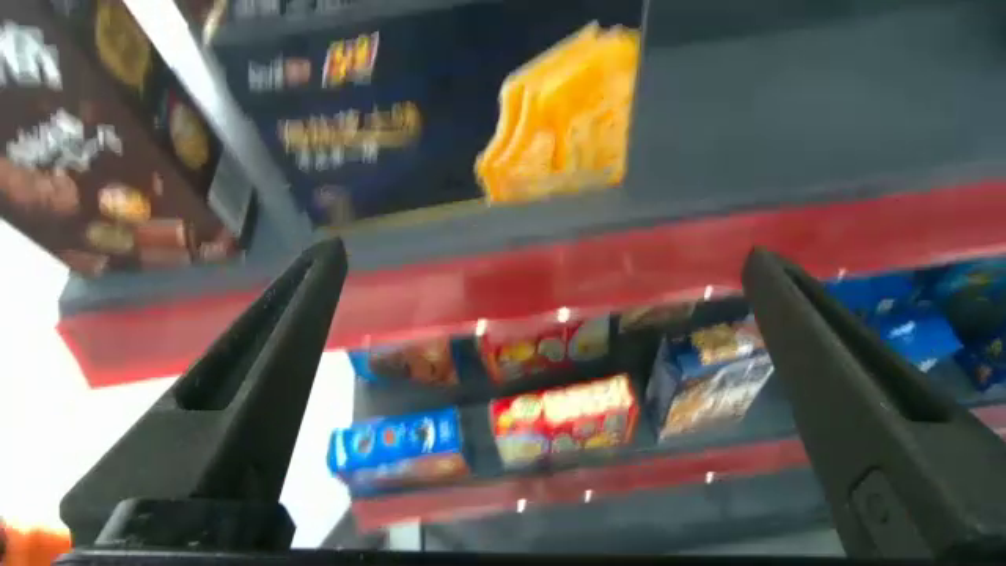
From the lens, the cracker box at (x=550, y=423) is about 49.1 centimeters away.
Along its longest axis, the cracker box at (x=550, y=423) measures 14.0 centimeters.
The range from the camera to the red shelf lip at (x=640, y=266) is 24.3 centimeters.
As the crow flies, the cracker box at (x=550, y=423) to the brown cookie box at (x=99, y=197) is 39.1 centimeters.
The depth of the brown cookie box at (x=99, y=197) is 20.4 centimeters.
